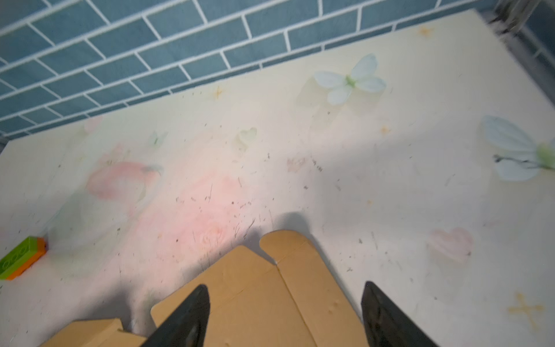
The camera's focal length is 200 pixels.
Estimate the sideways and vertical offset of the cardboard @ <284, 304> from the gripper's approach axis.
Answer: right: 0.004 meters, down: 0.125 meters
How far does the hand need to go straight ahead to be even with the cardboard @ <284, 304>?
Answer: 0.076 meters
